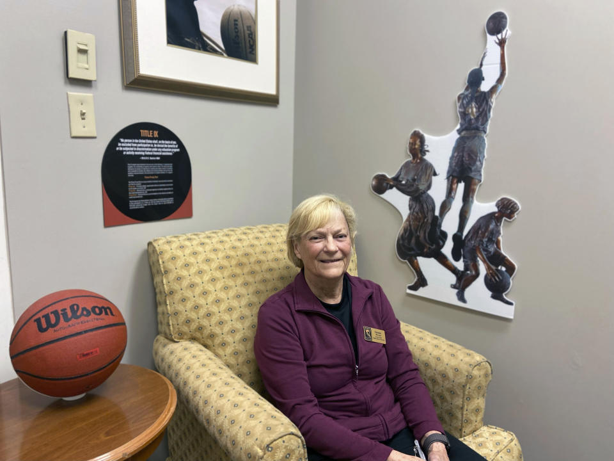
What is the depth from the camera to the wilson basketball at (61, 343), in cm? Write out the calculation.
Edge pixels: (9, 342), (127, 342)
Actual size across the view ≈ 29.3 cm
Apparent size = 127 − 9 = 118 px
Focal length ≈ 400 px
Depth = focal length × actual size / apparent size = 400 × 29.3 / 118 = 99.3 cm
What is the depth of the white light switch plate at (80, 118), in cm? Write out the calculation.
Edge pixels: (80, 92), (83, 138)
Actual size across the view ≈ 15.6 cm
Apparent size = √((83 − 80)² + (138 − 92)²) = 46 px
Depth = focal length × actual size / apparent size = 400 × 15.6 / 46 = 135.7 cm
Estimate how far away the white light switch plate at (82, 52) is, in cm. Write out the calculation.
Edge pixels: (79, 31), (81, 80)
Actual size across the view ≈ 16.2 cm
Apparent size = √((81 − 79)² + (80 − 31)²) = 49 px
Depth = focal length × actual size / apparent size = 400 × 16.2 / 49 = 132.2 cm
